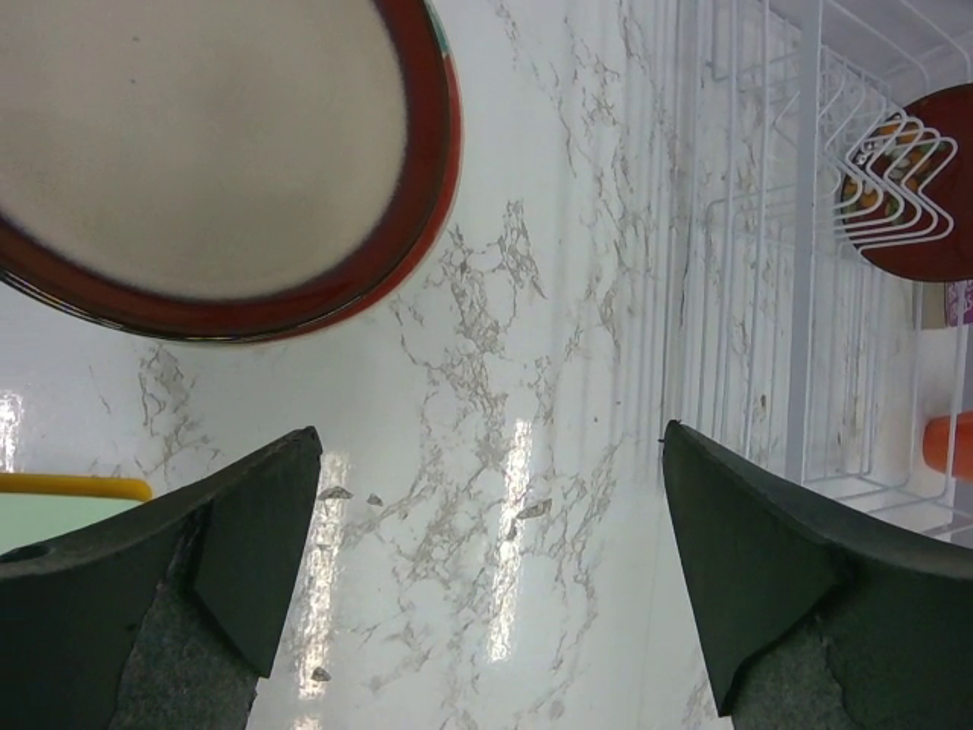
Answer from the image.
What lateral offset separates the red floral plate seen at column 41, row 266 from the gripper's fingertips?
Approximately 145 millimetres to the left.
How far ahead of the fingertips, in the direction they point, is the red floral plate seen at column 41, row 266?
67 millimetres from the fingertips.
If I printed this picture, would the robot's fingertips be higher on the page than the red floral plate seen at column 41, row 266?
No.
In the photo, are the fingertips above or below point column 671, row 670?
The fingertips appear above point column 671, row 670 in the photo.
